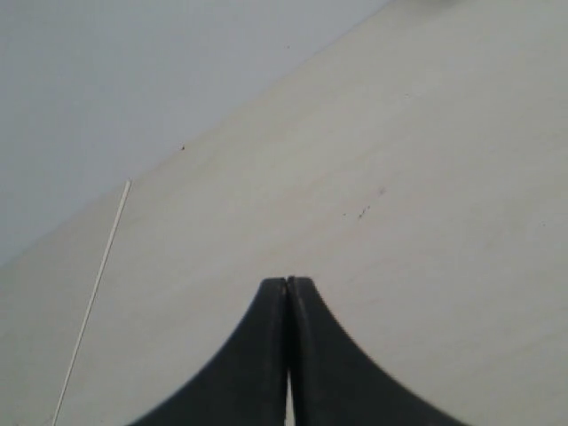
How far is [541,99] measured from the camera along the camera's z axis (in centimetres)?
33.6

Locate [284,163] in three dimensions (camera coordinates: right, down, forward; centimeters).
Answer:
(0.2, -3.3, 48.4)

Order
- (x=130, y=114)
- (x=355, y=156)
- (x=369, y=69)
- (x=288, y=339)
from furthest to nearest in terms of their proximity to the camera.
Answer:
(x=130, y=114), (x=369, y=69), (x=355, y=156), (x=288, y=339)

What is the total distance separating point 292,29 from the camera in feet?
1.957

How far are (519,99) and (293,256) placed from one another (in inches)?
8.72

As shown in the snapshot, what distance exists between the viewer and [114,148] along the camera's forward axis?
25.26 inches

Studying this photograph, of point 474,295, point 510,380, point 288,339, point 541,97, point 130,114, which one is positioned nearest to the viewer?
point 288,339

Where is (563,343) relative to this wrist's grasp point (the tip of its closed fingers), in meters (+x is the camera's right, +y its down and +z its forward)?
(0.140, 0.043, 0.102)

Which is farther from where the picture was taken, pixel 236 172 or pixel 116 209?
pixel 116 209

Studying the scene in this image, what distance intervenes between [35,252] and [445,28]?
68.4 cm

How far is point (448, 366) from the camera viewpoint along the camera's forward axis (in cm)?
24.6

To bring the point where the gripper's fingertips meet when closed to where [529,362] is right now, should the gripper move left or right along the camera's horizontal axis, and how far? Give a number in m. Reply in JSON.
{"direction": "right", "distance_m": 0.124}

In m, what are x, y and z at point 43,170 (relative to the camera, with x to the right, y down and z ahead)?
(-0.346, -0.033, 0.640)

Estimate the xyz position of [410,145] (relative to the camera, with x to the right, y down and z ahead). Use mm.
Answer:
(113, -43, 387)

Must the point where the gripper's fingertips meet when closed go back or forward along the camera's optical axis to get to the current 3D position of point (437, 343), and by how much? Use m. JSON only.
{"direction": "forward", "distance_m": 0.138}

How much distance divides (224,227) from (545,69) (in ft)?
1.064

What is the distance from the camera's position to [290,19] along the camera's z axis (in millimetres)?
587

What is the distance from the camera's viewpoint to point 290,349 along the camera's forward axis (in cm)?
9.9

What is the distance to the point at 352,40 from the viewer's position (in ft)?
1.958

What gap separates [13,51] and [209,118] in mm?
252

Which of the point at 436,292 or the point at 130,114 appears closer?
the point at 436,292

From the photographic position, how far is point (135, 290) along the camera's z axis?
47.9 centimetres

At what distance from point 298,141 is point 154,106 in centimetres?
23.8

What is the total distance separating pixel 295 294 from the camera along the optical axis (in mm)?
103

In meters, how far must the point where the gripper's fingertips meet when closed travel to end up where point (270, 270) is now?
0.265

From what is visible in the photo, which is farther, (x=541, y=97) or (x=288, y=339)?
(x=541, y=97)

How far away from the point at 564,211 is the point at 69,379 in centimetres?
45.3
